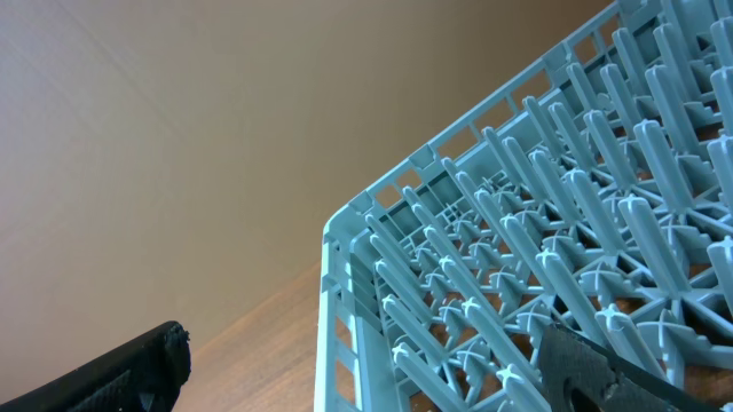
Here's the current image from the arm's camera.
camera to the spot at pixel (531, 26) distance pls
Report lengths in mm. Roughly is fine.
Answer:
About 544 millimeters
Tell me how far into the scene the spot at pixel (349, 361) sits, measured from the camera. Report lengths in mm. Roughly is fine.
Answer:
About 282 millimeters
How far back from the lens is the spot at pixel (299, 28) in mm? Roughly is fine.
Answer:
About 528 millimeters
Please tell me whether the spot at pixel (192, 358) or the spot at pixel (564, 353) is farther from the camera.
Answer:
The spot at pixel (192, 358)
From this vantage point, how far off is the spot at pixel (245, 232) in mm? Roughly is fine.
Answer:
About 642 millimeters
what is distance between the spot at pixel (299, 28) and the spot at pixel (192, 358)
Report lengths in mm. Roughly is fine.
Answer:
About 619 millimeters
What's the depth of the spot at pixel (331, 47) in this frame in mm? Roughly is fine.
Answer:
About 540 millimeters
